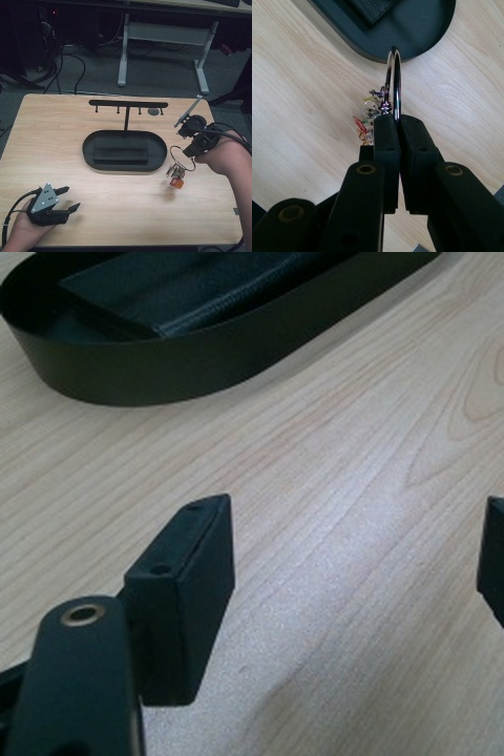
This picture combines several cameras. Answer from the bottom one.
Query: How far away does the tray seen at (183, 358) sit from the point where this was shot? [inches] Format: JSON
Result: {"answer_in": 7.6}
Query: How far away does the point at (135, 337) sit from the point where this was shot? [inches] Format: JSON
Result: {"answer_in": 8.9}
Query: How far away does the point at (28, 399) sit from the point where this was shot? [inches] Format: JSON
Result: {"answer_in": 8.9}
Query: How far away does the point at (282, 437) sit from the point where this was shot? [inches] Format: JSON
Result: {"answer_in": 7.2}
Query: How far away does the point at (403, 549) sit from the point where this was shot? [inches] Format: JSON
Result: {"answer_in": 5.5}
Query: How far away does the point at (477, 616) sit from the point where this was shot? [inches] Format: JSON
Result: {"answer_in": 4.8}
